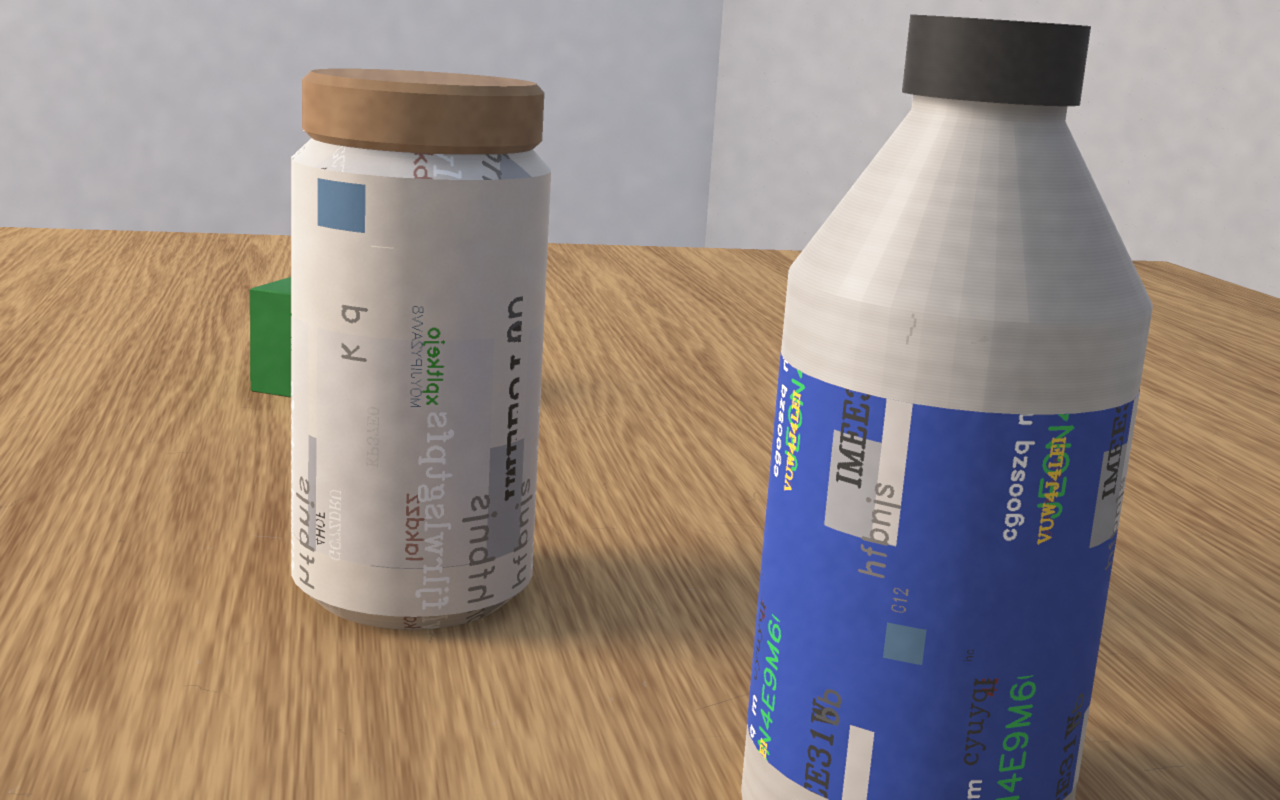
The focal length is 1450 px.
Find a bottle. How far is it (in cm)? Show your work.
Location: (949, 445)
Endpoints: (776, 399), (1132, 432)
Size in the image = √((1132 - 776)² + (432 - 399)²) = 358 px
Real size ≈ 6.1 cm
Depth = focal length × real size / size in the image = 1450 × 6.1 / 358 = 24.7 cm
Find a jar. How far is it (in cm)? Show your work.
Location: (416, 343)
Endpoints: (291, 349), (542, 349)
Size in the image = 542 - 291 = 251 px
Real size ≈ 5.9 cm
Depth = focal length × real size / size in the image = 1450 × 5.9 / 251 = 34.1 cm
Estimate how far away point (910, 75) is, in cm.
24.4
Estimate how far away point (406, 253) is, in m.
0.318
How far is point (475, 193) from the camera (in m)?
0.319
